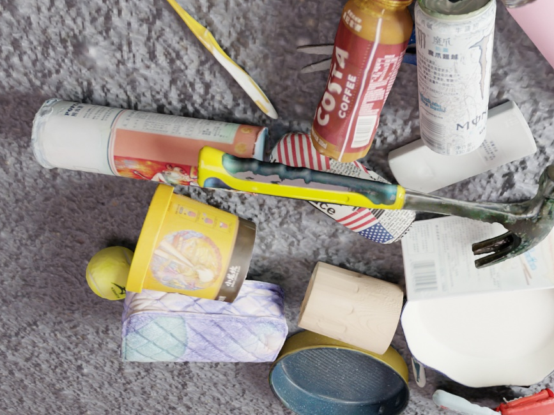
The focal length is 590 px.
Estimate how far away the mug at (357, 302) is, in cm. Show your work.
Edge pixels: (305, 292), (398, 323)
Actual span across the line of sight ~ 11.8 cm
Apparent span = sqrt((398 - 305)**2 + (323 - 292)**2) = 98 px
Depth = focal length * actual span / apparent span = 590 * 11.8 / 98 = 71.0 cm
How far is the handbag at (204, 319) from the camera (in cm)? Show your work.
Edge pixels: (122, 321), (286, 321)
Actual span across the line of sight ~ 20.0 cm
Apparent span = 286 - 122 = 164 px
Depth = focal length * actual span / apparent span = 590 * 20.0 / 164 = 72.0 cm
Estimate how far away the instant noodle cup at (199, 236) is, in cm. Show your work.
Edge pixels: (139, 234), (248, 270)
Actual span across the line of sight ~ 12.5 cm
Apparent span = sqrt((248 - 139)**2 + (270 - 234)**2) = 115 px
Depth = focal length * actual span / apparent span = 590 * 12.5 / 115 = 64.1 cm
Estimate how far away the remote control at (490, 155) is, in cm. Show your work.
Edge pixels: (395, 179), (527, 124)
Actual span across the line of sight ~ 13.7 cm
Apparent span = sqrt((527 - 395)**2 + (179 - 124)**2) = 143 px
Depth = focal length * actual span / apparent span = 590 * 13.7 / 143 = 56.5 cm
